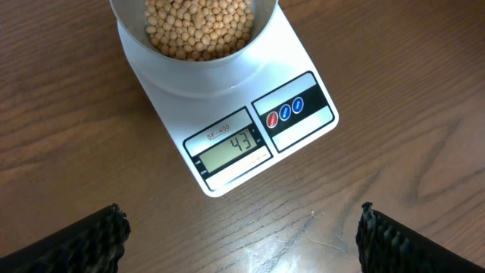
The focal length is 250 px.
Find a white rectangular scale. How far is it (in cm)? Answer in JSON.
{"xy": [226, 114], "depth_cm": 22.8}
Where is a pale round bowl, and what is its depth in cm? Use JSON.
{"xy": [198, 70], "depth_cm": 19.3}
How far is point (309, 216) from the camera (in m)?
0.249
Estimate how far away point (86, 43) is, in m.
0.243
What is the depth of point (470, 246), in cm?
26.1
